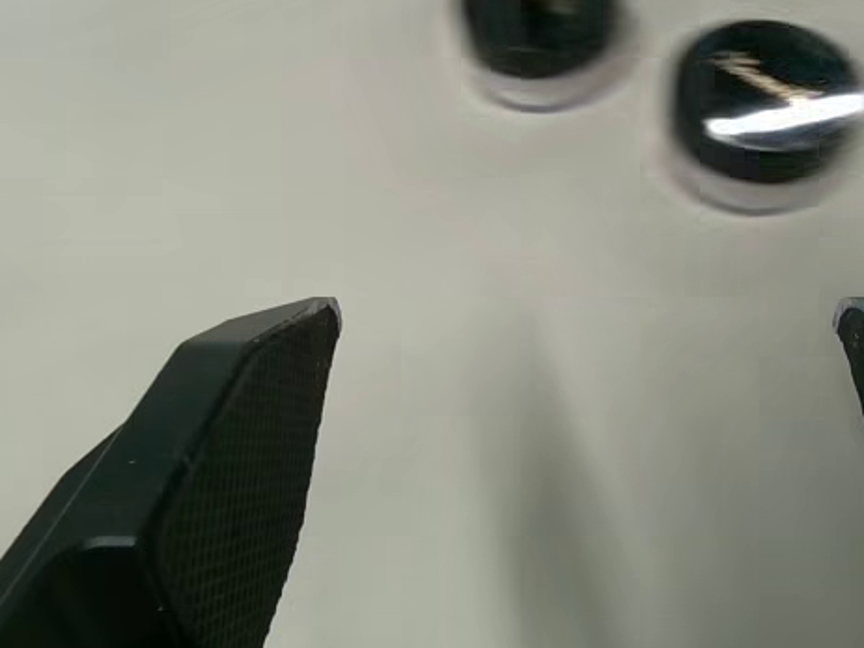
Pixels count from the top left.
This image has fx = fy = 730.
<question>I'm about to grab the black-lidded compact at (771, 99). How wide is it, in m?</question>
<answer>0.048 m</answer>
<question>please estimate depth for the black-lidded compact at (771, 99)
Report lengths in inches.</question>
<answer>7.4 in</answer>
